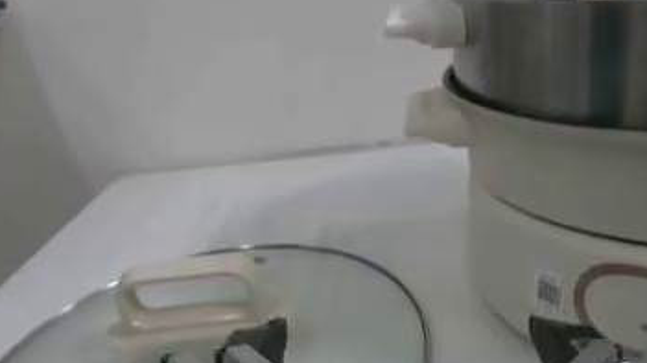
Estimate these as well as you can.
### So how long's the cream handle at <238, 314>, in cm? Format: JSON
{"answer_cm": 8.9}

